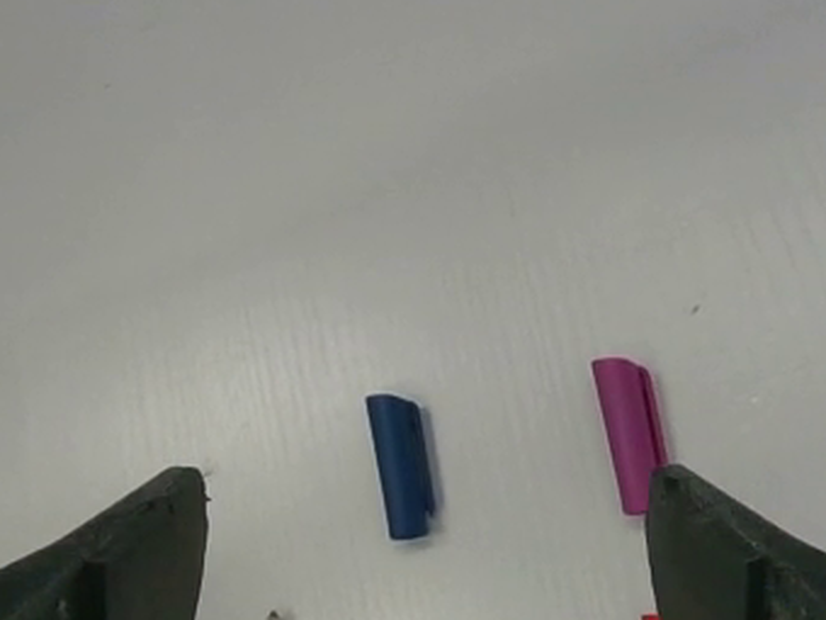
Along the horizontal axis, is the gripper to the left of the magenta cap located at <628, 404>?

Yes.

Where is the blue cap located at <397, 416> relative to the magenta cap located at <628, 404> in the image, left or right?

left

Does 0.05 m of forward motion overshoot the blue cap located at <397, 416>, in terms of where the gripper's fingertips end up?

No.

